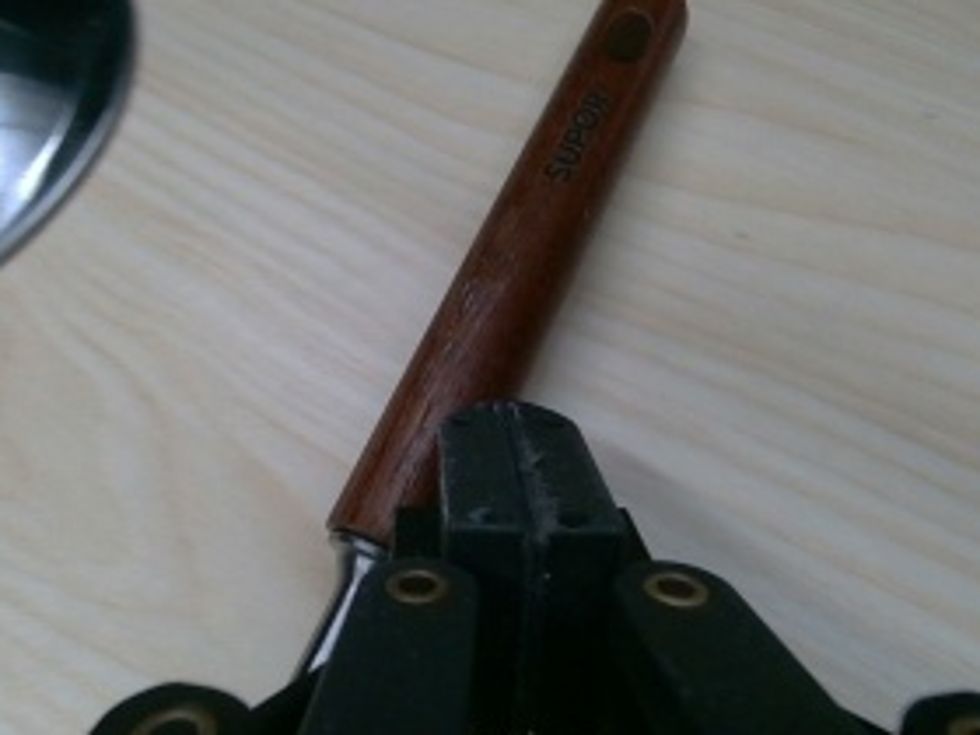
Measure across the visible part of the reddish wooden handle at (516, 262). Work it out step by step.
True size ≈ 1.8 cm
Opposite edges: (473, 240), (563, 287)
Size in pixels = √((563 − 473)² + (287 − 240)²) = 102 px
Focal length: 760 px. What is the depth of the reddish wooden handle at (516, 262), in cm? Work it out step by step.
Distance = focal length × true size / size in pixels = 760 × 1.8 / 102 = 13.4 cm
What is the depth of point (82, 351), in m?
0.140
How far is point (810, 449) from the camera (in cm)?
12.4
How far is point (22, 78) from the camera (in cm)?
16.4
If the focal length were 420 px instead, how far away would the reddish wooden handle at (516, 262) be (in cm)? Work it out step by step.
Distance = focal length × true size / size in pixels = 420 × 1.8 / 102 = 7.4 cm
